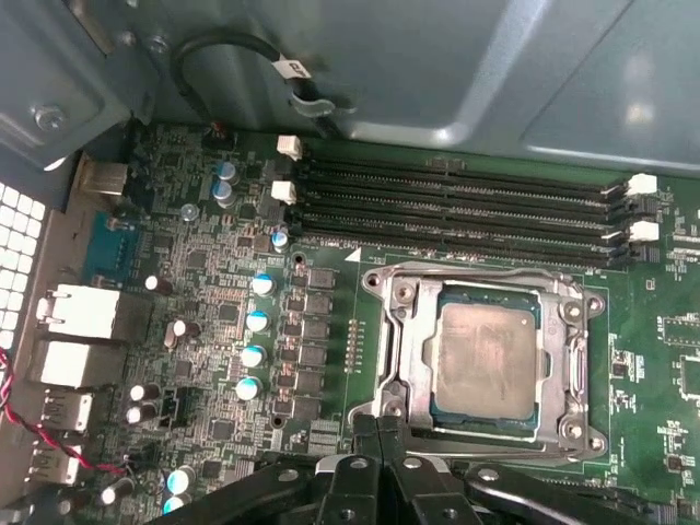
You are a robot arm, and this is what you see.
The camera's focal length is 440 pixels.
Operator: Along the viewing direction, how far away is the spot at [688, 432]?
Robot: About 0.173 m.
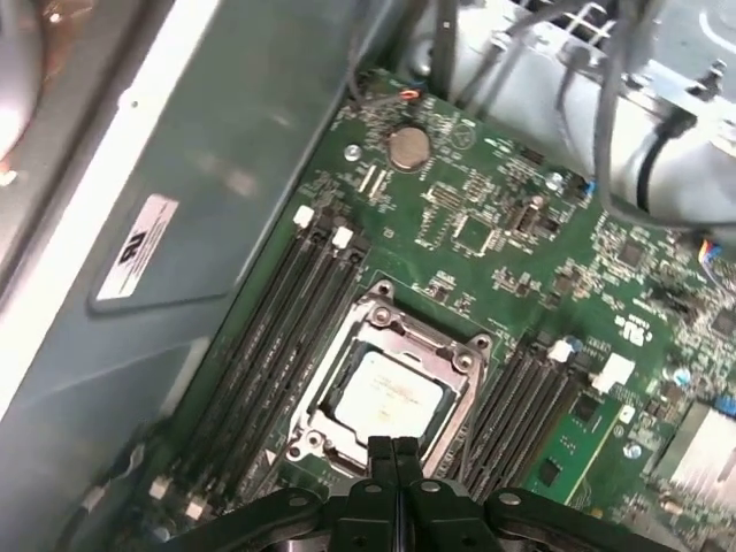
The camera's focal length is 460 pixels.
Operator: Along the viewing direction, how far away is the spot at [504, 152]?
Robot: About 0.226 m.
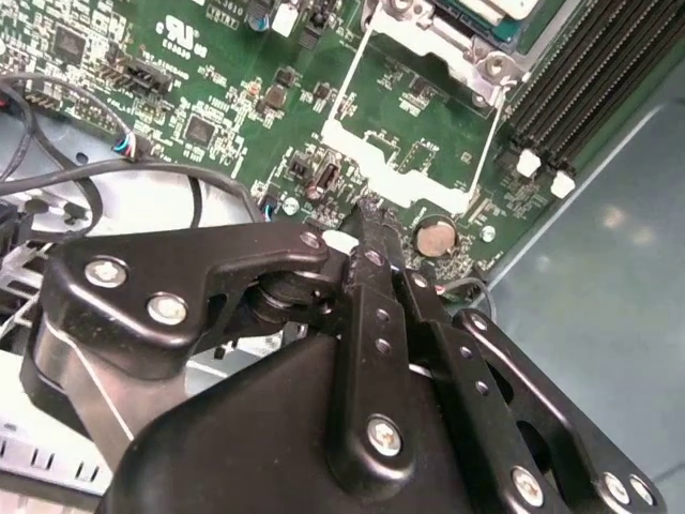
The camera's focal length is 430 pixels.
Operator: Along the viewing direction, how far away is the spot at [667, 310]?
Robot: About 0.261 m.
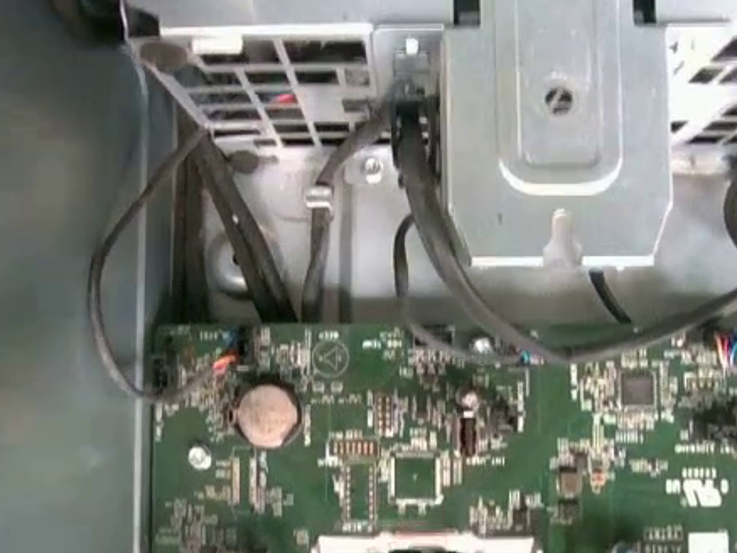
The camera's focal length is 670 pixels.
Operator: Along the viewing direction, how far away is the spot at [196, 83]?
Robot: About 0.185 m.
